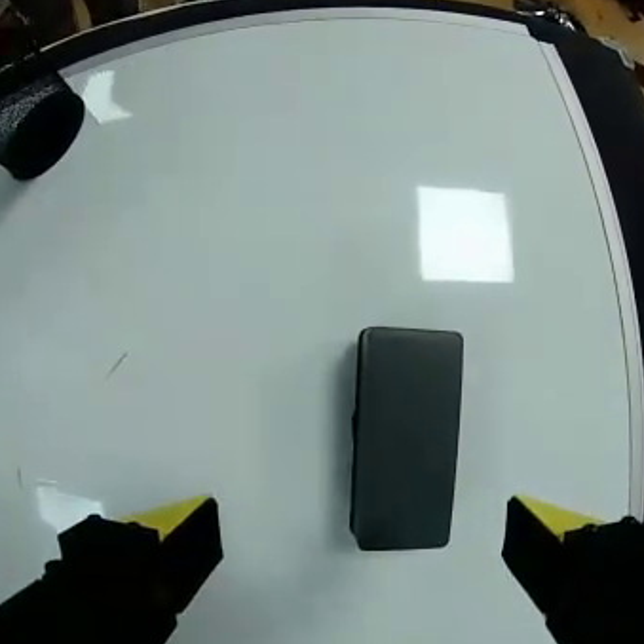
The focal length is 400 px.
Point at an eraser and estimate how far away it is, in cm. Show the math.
Position in the image: (407, 416)
Edge pixels: (355, 437), (457, 443)
Span in pixels = √((457 − 355)² + (443 − 437)²) = 102 px
Actual span ≈ 4.7 cm
Depth = focal length × actual span / span in pixels = 400 × 4.7 / 102 = 18.4 cm
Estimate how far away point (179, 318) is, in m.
0.216
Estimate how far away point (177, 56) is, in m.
0.222
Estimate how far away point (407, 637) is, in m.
0.216
